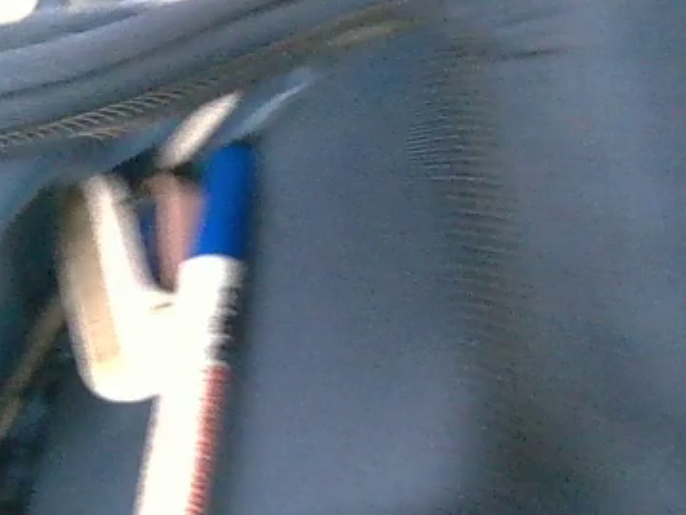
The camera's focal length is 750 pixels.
<question>How far apart, point to point, are point (151, 201) and point (248, 185) (inches)? Digits only.</question>
<answer>1.1</answer>
<question>Which of point (645, 18) and point (151, 201) is at the front, depth-wise?</question>
<answer>point (645, 18)</answer>
<question>please estimate depth for point (25, 453)
Report lengths in inches. Digits only.</question>
<answer>9.3</answer>
<question>How far does point (248, 185) lie from the point of view of this shot (inches)? Digits only.</question>
<answer>8.1</answer>
